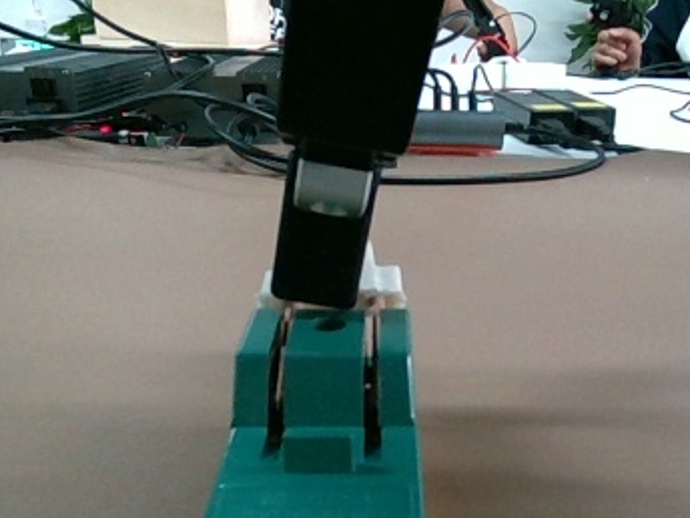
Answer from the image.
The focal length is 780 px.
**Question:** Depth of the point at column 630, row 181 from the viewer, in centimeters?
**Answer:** Approximately 53.7 cm.

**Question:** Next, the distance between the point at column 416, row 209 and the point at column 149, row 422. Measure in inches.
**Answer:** 10.3 in

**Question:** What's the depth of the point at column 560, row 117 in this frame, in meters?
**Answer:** Looks like 0.706 m.

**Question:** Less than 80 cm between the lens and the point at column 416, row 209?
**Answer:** yes

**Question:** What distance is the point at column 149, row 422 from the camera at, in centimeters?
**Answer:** Depth: 24.5 cm.

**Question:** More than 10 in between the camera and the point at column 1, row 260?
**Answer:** yes

